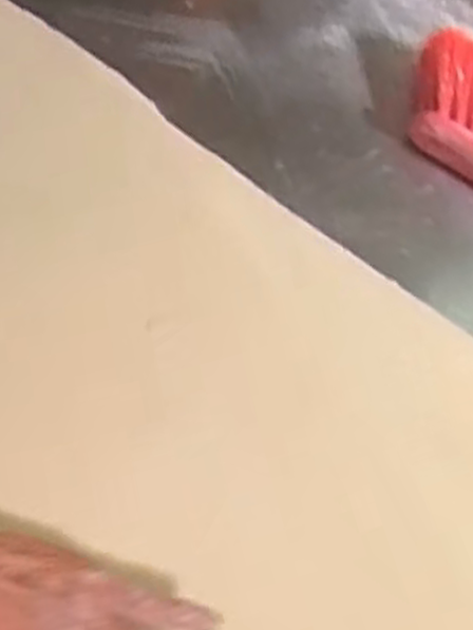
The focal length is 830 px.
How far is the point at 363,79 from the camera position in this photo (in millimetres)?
604

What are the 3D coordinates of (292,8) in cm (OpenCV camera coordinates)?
(4.1, -23.2, 63.0)

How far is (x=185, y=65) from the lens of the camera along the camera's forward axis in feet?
1.966

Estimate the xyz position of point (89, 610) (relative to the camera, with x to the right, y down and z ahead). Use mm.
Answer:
(-73, 143, 408)

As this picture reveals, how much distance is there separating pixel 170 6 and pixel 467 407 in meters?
0.360

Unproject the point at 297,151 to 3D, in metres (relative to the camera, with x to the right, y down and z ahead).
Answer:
(0.039, -0.112, 0.573)

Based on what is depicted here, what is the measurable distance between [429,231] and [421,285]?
39 mm

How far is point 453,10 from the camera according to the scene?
2.083 feet

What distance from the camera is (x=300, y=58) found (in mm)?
609

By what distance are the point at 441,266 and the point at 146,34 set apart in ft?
0.903

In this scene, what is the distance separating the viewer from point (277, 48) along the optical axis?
613 millimetres

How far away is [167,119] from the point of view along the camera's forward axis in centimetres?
56.6

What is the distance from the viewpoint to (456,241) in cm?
55.2

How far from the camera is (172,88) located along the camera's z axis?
59.3 centimetres

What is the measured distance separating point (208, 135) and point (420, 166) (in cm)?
14.3

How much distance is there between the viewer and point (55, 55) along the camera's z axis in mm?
595
